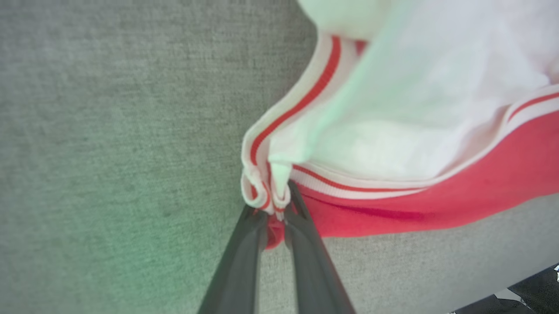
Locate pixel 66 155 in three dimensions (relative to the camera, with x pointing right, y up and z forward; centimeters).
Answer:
(-7.5, -0.2, 7.1)

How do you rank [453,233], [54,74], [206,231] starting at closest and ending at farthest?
[54,74]
[206,231]
[453,233]

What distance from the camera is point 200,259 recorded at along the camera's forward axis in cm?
9.6

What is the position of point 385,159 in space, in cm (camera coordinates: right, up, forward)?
(4.6, -0.4, 9.1)

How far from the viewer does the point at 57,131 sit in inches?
2.71

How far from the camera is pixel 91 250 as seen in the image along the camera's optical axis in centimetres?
8.3

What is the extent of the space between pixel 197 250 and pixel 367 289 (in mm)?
107

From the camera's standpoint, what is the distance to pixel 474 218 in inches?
4.83

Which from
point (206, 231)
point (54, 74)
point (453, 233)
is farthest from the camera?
point (453, 233)

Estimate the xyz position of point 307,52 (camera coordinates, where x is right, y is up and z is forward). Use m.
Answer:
(0.010, 0.036, 0.077)

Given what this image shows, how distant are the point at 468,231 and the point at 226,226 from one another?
0.150 m

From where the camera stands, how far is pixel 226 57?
74mm

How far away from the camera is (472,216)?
0.396 feet

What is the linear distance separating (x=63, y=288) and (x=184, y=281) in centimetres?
4.9

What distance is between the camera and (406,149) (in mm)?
92

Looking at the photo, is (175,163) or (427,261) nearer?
(175,163)

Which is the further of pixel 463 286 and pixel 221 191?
pixel 463 286

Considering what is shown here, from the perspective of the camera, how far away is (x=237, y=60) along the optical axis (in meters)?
0.075

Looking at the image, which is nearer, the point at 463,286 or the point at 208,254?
the point at 208,254

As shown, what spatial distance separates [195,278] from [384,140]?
0.105 meters

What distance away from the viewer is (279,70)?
78mm

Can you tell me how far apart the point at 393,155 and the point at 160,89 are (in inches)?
3.74
